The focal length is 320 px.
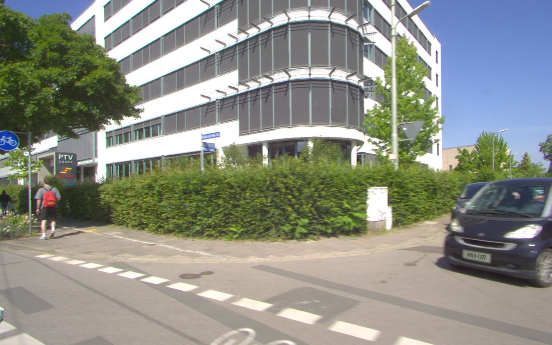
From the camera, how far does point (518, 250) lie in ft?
14.5

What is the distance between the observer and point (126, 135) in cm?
3653

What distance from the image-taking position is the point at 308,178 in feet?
28.3

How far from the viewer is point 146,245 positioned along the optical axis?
8.34m

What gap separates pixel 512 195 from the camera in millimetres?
6130

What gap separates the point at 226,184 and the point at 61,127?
7998mm

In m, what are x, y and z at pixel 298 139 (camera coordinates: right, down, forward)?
(1.27, -1.80, 18.20)

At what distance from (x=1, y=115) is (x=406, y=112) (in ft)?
54.0

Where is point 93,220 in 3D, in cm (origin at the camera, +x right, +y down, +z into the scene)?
(-833, 210, 1470)

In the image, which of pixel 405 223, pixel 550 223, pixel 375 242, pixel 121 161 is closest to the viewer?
pixel 550 223

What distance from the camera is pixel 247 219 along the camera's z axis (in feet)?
28.4

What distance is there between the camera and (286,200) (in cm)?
849

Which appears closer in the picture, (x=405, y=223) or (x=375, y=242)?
(x=375, y=242)

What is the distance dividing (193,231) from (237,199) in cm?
174

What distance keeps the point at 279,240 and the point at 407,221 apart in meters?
5.08

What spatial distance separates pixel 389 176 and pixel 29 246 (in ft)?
34.8

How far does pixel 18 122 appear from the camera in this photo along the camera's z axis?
40.5 feet

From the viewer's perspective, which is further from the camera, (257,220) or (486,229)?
(257,220)

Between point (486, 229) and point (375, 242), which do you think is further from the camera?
point (375, 242)

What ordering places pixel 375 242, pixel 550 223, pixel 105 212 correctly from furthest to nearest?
pixel 105 212 > pixel 375 242 > pixel 550 223

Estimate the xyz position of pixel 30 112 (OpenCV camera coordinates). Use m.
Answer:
(-7.67, -1.80, 10.23)

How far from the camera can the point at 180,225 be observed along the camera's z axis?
31.6 feet

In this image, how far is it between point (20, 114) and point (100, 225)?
4.77 meters
